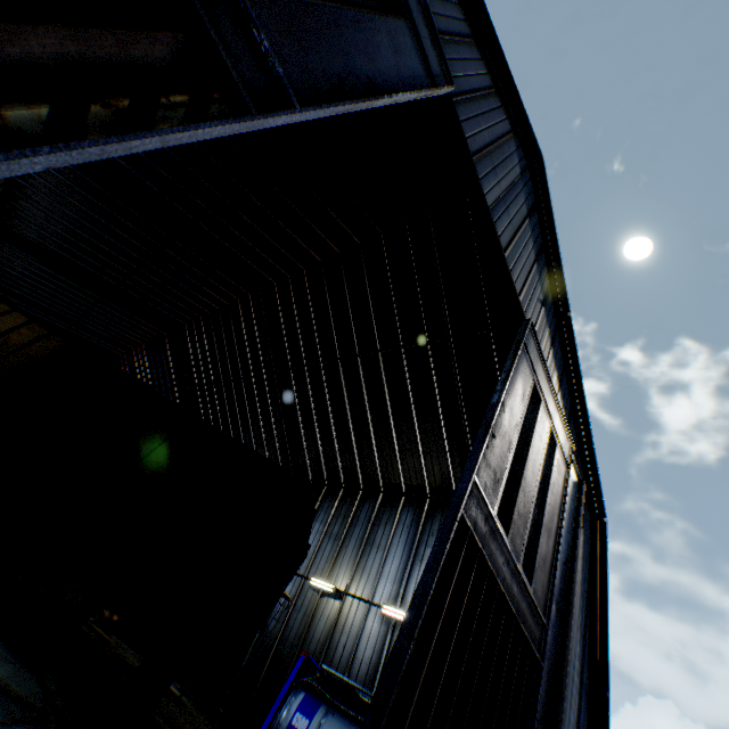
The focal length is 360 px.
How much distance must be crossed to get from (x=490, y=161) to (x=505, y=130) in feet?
8.01

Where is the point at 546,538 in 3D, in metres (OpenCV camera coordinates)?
(4.24, 4.05, 8.51)

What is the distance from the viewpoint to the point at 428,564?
5043mm

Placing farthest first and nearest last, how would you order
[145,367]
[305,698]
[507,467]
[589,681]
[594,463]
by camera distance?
[145,367] → [594,463] → [305,698] → [589,681] → [507,467]

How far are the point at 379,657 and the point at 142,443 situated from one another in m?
12.5

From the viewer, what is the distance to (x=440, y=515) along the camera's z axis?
1662cm

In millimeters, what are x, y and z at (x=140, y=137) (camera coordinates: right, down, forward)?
(-1666, -1691, 2713)

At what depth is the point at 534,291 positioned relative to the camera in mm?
11172

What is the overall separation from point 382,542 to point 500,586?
39.6 feet

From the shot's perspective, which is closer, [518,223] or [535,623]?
[535,623]

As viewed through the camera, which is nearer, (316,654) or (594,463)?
(594,463)

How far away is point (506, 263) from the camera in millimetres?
9242

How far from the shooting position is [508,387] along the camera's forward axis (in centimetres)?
795

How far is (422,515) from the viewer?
17016 mm

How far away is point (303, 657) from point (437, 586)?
32.9 feet

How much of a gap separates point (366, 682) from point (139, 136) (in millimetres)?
17534

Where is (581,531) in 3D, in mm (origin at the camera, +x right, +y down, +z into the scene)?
(6925, 5326, 11633)

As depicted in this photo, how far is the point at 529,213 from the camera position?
467 inches

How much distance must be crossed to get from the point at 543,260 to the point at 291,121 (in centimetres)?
1100

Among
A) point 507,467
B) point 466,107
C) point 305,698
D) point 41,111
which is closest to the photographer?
point 41,111

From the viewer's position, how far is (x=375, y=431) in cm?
1930

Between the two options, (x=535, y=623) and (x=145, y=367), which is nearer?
(x=535, y=623)

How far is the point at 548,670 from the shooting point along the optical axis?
313 inches
